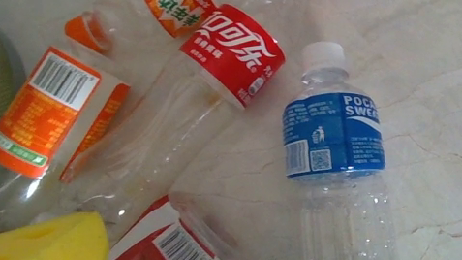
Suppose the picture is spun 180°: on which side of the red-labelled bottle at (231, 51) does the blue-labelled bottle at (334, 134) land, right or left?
Left

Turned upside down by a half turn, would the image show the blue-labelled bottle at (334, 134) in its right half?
No

